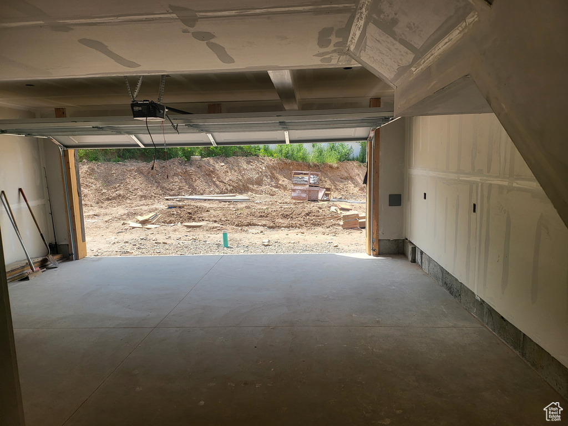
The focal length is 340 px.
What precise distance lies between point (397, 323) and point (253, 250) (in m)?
5.12

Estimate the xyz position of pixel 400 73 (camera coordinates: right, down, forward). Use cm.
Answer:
(70, -85, 207)

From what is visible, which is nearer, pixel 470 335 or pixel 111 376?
pixel 111 376

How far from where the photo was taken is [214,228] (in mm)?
11164

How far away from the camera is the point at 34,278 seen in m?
5.72

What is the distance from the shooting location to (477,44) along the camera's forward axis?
45.5 inches

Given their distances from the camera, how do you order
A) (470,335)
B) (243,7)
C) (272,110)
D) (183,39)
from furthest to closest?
(272,110)
(470,335)
(183,39)
(243,7)

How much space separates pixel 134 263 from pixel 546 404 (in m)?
6.20

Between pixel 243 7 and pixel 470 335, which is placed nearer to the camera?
pixel 243 7

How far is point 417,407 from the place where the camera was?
91.8 inches

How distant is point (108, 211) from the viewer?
1462 centimetres

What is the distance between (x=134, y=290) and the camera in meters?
4.90

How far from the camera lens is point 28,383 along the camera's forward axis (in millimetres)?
2758

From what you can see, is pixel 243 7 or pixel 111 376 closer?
pixel 243 7

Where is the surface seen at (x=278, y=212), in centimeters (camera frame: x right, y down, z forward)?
(-22, -1, 1270)

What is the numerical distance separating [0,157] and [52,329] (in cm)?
377

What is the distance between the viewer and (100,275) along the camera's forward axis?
18.8 feet

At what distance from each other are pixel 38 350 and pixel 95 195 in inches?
585

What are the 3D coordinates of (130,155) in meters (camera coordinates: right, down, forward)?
(-9.26, -3.46, 20.59)

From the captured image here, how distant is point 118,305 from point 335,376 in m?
3.01

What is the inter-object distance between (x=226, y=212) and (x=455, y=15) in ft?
39.9

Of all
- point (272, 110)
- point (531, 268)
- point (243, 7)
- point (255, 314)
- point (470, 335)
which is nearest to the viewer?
point (243, 7)

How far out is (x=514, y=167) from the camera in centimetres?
291
